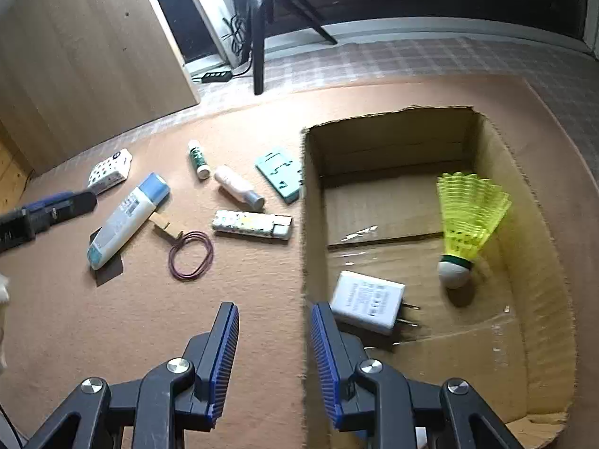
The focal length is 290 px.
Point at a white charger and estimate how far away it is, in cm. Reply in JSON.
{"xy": [367, 300], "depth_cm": 18.6}
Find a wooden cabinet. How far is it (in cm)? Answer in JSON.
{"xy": [82, 49], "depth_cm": 35.6}
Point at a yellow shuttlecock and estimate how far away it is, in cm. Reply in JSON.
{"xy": [468, 210], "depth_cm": 17.3}
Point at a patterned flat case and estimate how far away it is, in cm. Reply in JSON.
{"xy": [251, 224], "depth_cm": 27.1}
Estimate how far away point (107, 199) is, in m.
0.40
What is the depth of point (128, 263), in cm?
31.4
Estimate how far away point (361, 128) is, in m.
0.23
